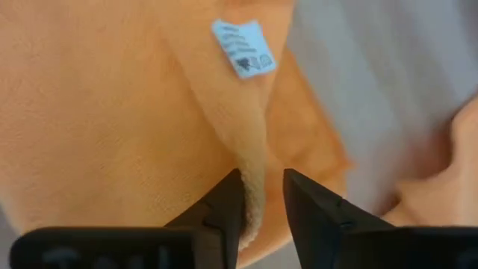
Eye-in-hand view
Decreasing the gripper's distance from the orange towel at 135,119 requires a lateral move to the left.
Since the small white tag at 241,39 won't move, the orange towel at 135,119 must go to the right in the image to meet it.
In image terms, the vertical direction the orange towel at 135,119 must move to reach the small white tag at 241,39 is up.
